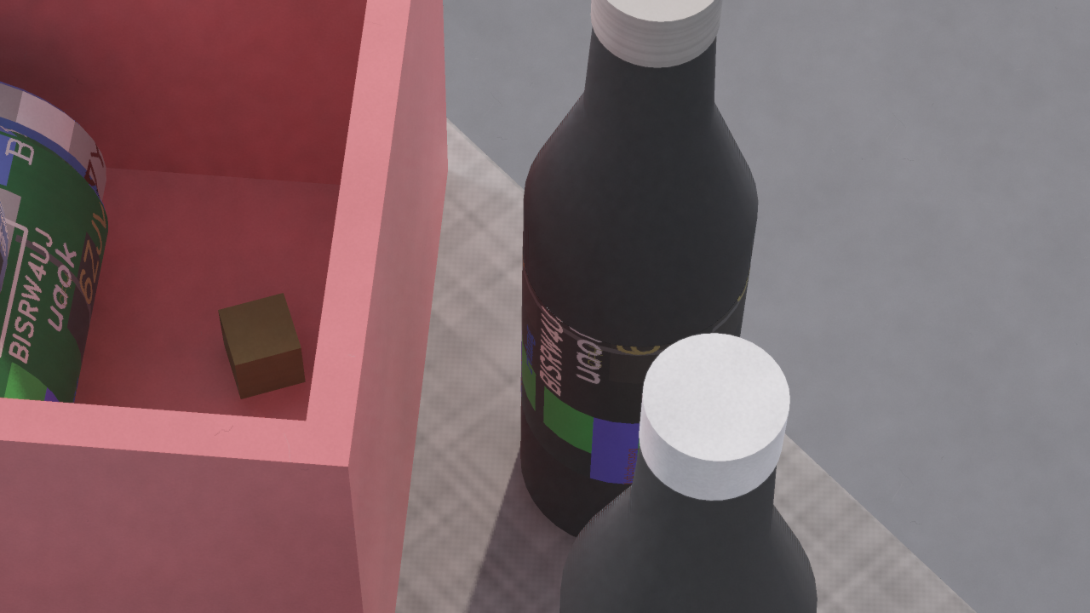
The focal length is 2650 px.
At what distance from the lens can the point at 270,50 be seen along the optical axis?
784 mm

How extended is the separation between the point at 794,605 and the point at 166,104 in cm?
30.1

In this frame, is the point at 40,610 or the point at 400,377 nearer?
the point at 40,610

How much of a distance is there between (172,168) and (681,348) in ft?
1.09

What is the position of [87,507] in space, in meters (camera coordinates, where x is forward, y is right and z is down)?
(0.626, -0.108, 0.047)

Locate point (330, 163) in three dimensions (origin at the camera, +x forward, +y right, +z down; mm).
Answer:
(831, -67, -45)

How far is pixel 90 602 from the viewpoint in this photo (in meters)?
0.67

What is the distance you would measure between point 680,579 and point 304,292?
0.27m

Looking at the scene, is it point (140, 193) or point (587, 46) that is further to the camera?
point (587, 46)

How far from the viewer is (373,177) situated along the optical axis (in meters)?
0.64

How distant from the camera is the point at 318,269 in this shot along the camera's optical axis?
824 mm

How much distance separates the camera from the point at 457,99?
1.91 m

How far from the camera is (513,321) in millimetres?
819

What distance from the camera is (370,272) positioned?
62.6 cm

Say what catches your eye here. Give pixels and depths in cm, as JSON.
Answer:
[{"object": "bottle", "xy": [626, 247], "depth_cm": 65.1}]

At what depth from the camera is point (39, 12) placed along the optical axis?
777 mm

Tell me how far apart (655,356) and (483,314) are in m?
0.14

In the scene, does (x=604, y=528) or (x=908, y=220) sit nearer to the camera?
(x=604, y=528)
